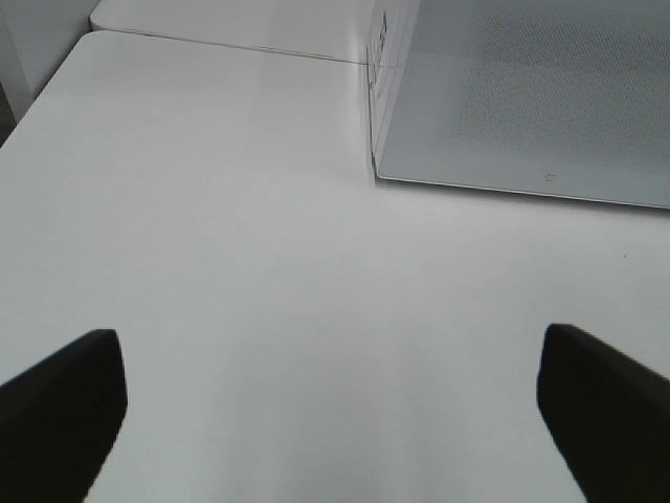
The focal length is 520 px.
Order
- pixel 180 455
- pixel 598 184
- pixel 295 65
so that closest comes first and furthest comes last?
pixel 180 455 < pixel 598 184 < pixel 295 65

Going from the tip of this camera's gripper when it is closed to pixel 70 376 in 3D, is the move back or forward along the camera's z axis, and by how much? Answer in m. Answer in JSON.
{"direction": "back", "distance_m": 0.024}

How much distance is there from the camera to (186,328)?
15.22 inches

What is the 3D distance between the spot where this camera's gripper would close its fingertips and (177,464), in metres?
0.248

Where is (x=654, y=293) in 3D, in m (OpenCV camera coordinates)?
(0.290, 0.059, 0.470)

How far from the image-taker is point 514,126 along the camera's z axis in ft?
1.550

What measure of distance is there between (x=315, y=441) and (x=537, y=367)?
0.183 metres

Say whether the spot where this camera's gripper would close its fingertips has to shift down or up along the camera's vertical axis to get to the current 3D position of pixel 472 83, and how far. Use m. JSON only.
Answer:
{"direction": "up", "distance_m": 0.155}

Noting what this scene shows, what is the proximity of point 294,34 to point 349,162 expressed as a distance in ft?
0.909

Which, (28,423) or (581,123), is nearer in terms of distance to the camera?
(28,423)

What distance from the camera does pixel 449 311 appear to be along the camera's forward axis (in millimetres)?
428

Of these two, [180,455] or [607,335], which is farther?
[607,335]

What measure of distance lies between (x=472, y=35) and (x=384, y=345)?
253 millimetres

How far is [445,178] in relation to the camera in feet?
1.707

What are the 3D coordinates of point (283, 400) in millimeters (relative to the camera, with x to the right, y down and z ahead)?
(-34, 118, 356)

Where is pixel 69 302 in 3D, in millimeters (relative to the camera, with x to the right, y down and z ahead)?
(-197, 55, 390)

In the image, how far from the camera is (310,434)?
34.3 centimetres

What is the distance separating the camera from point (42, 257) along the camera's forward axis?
0.416 metres

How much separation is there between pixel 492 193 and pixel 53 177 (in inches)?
16.78

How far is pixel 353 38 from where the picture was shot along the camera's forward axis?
736 mm

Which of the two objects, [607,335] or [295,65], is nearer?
[607,335]

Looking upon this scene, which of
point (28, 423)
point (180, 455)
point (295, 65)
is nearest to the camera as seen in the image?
point (28, 423)

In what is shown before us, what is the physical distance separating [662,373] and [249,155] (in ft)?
1.361

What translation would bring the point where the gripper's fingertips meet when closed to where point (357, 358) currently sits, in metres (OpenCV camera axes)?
(0.018, 0.066, 0.266)

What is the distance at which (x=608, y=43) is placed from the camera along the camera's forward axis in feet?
1.357

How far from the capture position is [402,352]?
0.395 meters

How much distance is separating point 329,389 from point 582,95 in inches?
12.78
